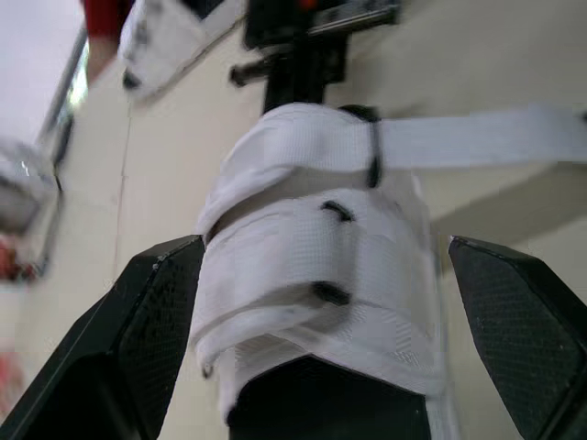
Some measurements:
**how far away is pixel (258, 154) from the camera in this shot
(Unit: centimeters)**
That's 14.0 centimeters.

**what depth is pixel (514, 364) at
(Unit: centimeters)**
About 7.2 centimeters.

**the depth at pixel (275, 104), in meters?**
Close to 0.180 meters.

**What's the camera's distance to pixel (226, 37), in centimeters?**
Roughly 37.6 centimeters from the viewpoint.

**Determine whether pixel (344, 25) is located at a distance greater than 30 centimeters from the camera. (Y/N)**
N.

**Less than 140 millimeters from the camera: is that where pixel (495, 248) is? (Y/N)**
Y.

